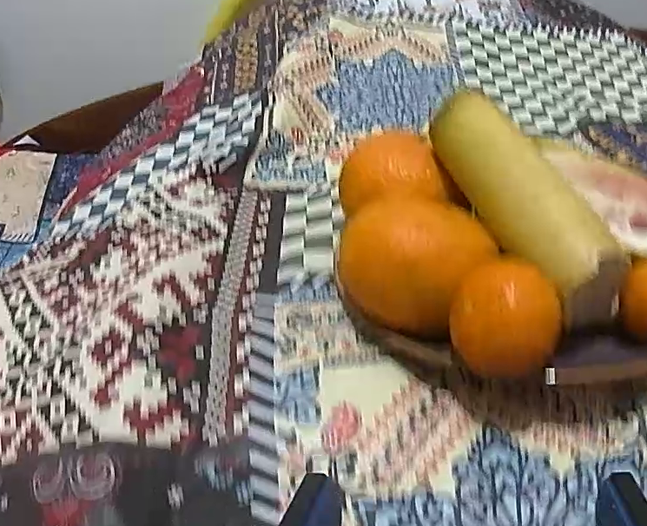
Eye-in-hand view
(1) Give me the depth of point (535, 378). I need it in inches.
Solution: approx. 8 inches
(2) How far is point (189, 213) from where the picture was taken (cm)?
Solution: approx. 30 centimeters
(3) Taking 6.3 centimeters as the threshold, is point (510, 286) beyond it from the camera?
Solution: yep
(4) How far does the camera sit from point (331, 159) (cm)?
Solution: approx. 37 centimeters
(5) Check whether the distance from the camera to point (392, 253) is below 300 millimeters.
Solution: yep
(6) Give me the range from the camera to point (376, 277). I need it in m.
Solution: approx. 0.19 meters
